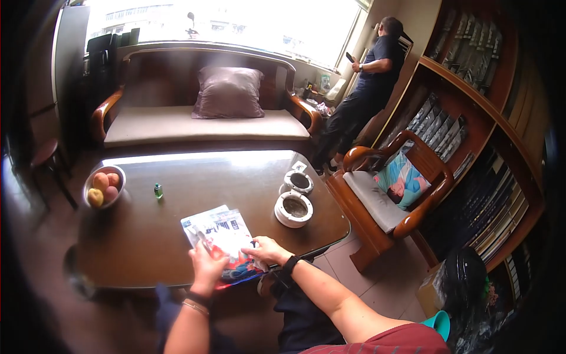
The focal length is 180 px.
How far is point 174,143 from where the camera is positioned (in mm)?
1025

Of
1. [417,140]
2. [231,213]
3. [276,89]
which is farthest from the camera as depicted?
[276,89]

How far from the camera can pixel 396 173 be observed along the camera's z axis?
4.087 ft

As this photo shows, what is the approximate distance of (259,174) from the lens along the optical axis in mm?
820

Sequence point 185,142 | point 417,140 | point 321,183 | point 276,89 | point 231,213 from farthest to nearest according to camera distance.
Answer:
point 276,89 > point 417,140 > point 185,142 > point 321,183 > point 231,213

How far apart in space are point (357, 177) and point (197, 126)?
1178 millimetres

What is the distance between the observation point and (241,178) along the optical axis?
756 mm

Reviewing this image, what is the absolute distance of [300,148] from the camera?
138.3 cm

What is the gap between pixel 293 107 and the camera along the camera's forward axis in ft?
5.52

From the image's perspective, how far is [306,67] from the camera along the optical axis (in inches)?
72.13

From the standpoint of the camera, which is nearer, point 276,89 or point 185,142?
point 185,142

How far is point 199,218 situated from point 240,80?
3.821ft

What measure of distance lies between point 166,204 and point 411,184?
1560mm

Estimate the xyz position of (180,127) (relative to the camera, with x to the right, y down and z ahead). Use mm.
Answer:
(-675, -295, 1069)

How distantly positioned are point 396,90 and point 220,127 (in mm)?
1785

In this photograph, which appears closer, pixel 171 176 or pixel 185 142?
pixel 171 176

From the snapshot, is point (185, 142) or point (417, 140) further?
point (417, 140)

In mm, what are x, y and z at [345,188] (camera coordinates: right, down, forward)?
(458, 126, 1228)

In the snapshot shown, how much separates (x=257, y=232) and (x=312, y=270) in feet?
0.83

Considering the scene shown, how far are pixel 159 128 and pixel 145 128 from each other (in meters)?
0.11

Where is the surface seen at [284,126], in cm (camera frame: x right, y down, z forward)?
(2.8, -34.4, 138.2)

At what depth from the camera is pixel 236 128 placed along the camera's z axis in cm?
119.5

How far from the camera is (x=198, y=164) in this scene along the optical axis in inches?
29.51
